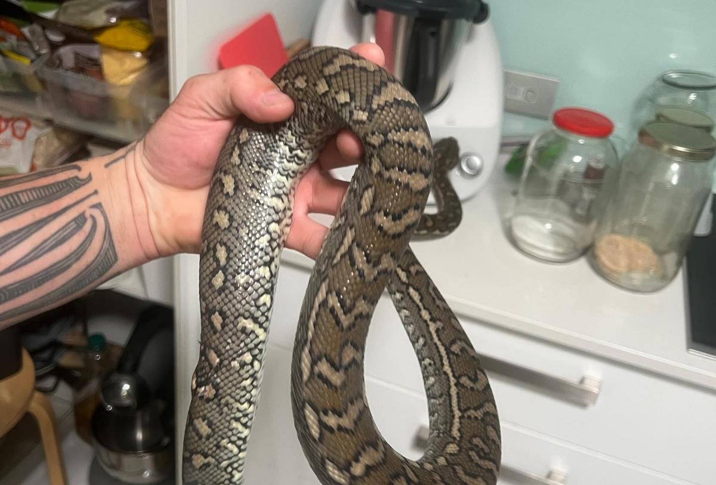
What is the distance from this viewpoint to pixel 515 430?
1308mm

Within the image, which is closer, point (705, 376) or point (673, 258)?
point (705, 376)

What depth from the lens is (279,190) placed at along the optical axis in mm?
981

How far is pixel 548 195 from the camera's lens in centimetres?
148

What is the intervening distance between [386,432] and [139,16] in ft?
3.57

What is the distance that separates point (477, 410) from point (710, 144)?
2.31ft

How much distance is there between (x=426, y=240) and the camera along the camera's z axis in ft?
4.39

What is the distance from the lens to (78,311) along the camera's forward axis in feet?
6.69

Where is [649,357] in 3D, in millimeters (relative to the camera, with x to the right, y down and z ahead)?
(523, 206, 1087)

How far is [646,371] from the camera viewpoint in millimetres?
1132

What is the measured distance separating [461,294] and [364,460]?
1.60 feet

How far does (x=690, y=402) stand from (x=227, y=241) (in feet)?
2.92

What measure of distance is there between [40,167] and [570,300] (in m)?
1.23

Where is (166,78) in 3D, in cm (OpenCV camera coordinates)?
(-43, -37, 135)

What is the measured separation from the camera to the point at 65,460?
1906mm

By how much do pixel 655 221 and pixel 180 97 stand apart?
3.44 ft

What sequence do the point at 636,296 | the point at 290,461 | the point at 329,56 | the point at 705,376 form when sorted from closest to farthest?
the point at 329,56 → the point at 705,376 → the point at 636,296 → the point at 290,461

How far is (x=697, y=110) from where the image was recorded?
147 centimetres

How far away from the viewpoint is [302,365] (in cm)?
82

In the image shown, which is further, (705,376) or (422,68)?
(422,68)

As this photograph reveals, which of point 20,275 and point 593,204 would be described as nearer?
point 20,275

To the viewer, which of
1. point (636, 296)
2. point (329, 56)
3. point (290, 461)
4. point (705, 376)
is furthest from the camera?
point (290, 461)

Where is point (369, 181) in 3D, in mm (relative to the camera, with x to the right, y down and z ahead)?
(15, -85, 849)
